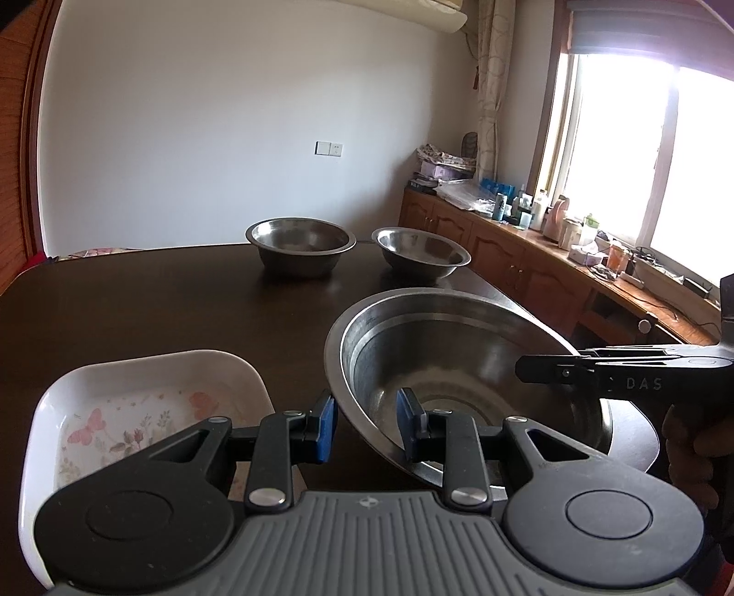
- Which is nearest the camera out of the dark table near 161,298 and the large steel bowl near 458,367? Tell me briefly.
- Closer: the large steel bowl
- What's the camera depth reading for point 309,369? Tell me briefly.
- Around 25.7 cm.
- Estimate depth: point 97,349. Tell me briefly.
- 22.4 cm or so.
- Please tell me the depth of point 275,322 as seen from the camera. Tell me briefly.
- Approximately 30.5 cm.
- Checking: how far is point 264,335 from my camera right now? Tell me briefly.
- I'd say 28.6 cm.
